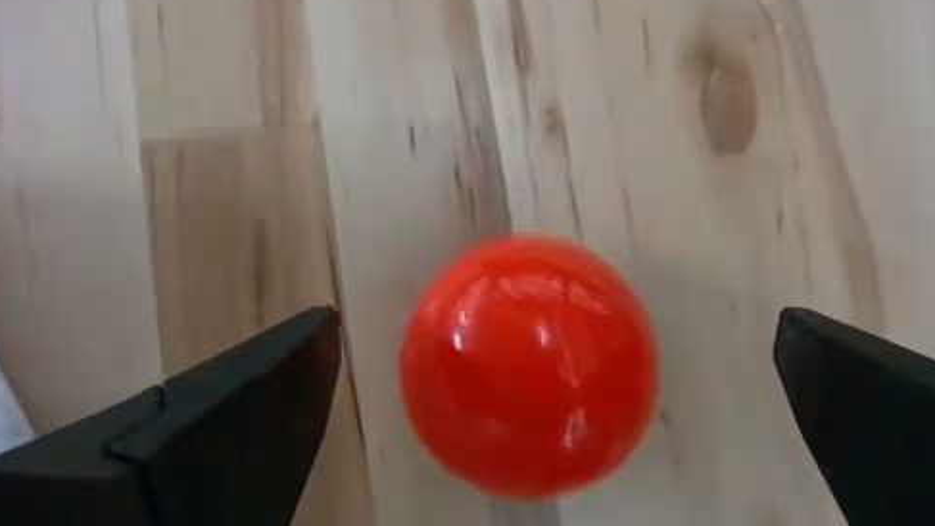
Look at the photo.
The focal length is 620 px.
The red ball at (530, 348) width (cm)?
5.2 cm.
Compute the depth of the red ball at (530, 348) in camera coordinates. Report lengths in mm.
119 mm.
